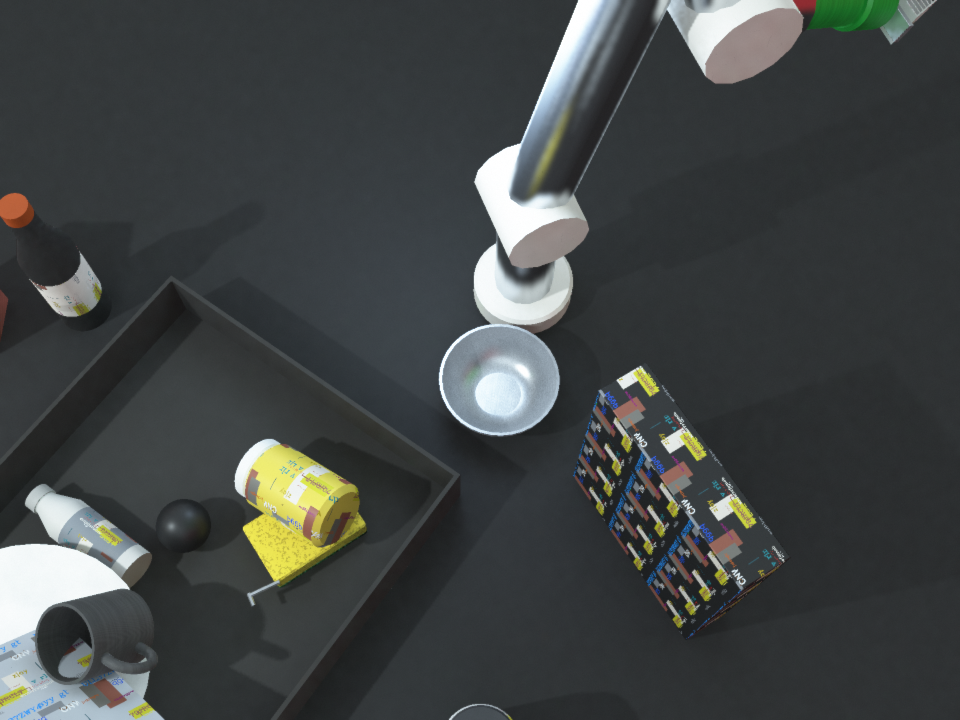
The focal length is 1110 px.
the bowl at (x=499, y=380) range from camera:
127 cm
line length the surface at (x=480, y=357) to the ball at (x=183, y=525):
38 cm
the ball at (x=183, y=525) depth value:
115 cm
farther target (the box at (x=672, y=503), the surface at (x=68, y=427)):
the surface at (x=68, y=427)
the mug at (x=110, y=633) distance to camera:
102 cm
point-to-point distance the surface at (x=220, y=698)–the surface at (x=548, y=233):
58 cm
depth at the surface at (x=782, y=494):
123 cm
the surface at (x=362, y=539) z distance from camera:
120 cm
